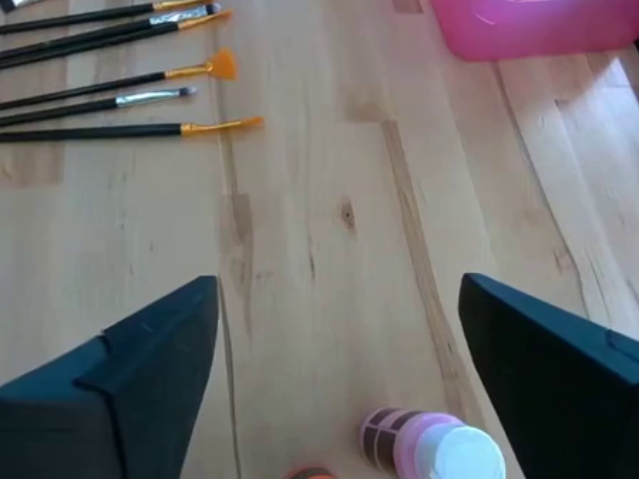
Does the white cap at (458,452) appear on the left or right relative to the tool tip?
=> Right.
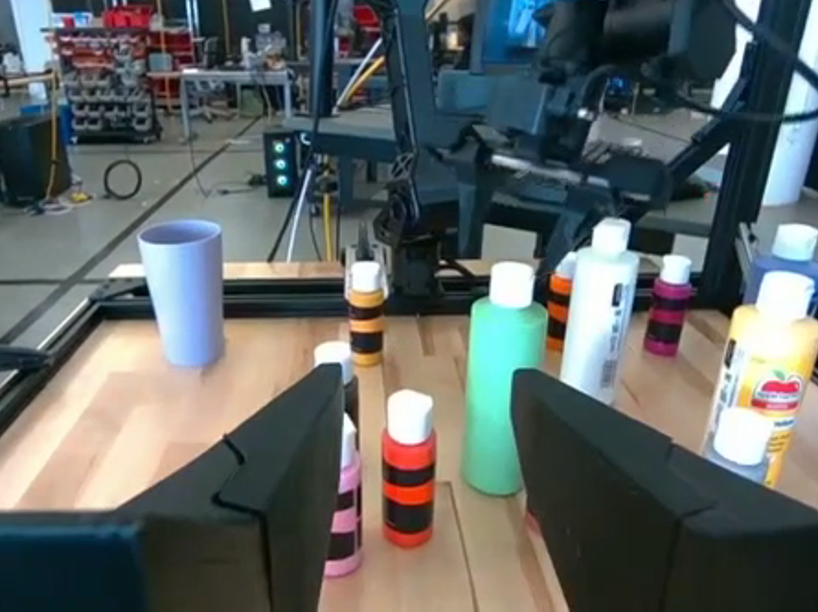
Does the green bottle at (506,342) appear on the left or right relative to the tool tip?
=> Right.
